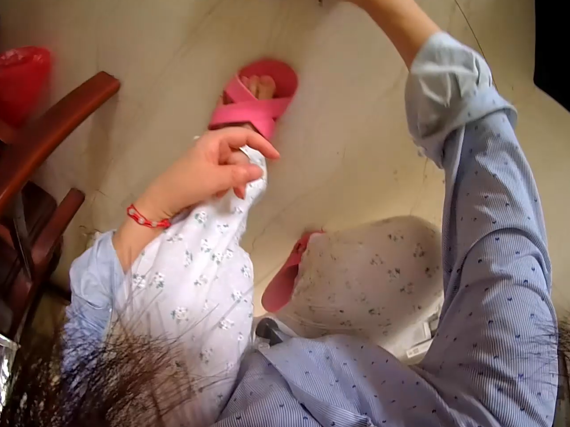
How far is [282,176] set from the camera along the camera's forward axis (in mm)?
547

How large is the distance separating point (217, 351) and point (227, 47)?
0.393 meters

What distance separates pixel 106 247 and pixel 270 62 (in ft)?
1.065

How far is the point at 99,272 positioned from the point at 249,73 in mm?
332

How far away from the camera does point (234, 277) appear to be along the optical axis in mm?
274

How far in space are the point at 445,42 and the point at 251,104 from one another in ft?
0.906

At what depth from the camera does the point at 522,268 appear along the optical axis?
131mm

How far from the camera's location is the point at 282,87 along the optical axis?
375 mm

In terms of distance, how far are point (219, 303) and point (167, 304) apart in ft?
0.187

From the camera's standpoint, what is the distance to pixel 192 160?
241mm

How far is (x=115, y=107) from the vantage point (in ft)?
1.354

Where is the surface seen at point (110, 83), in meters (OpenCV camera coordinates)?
(-0.276, -0.211, 0.336)

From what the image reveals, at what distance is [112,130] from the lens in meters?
0.459

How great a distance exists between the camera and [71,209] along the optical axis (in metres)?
0.516

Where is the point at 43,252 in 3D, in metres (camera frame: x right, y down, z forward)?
(-0.512, 0.078, 0.409)

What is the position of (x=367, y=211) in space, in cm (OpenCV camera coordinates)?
(18.6, -0.5, 60.2)

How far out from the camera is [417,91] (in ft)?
0.672

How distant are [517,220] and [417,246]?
0.134 metres
